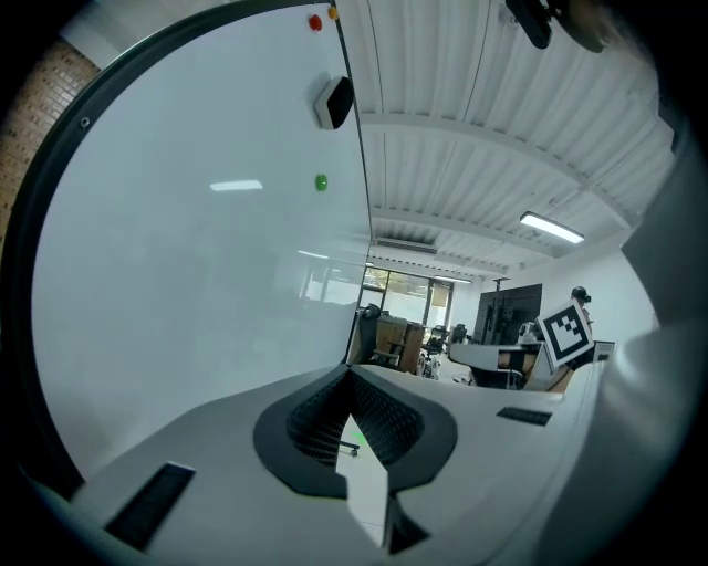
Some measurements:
the green magnet depth (from camera): 0.275m.
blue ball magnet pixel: Not in the image.
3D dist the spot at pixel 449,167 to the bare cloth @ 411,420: Can't see any bare cloth.
